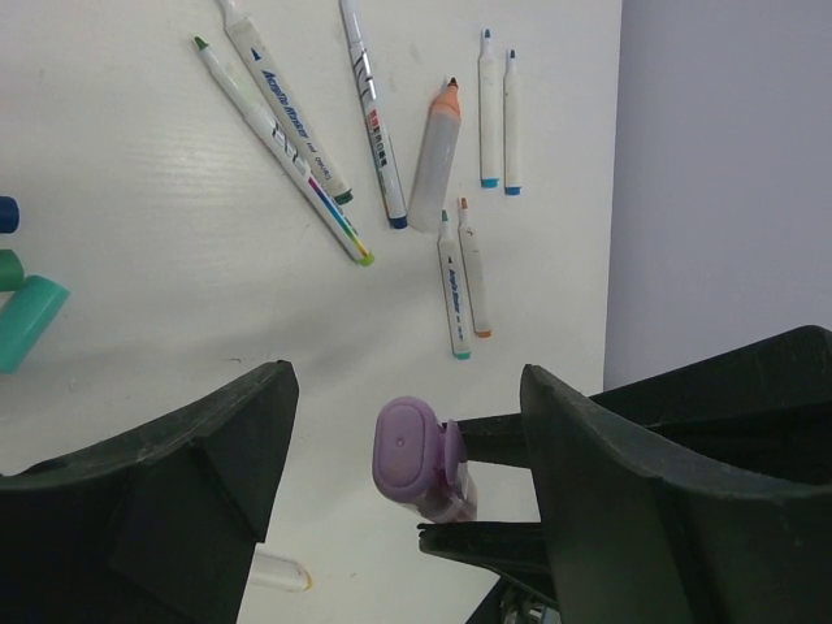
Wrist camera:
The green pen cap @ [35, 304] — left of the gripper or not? Yes.
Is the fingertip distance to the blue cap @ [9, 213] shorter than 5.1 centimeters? No.
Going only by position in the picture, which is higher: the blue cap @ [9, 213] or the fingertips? The blue cap @ [9, 213].
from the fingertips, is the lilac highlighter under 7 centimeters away Yes.
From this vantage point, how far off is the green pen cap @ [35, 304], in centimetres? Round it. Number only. 15
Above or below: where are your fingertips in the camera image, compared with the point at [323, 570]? Above.
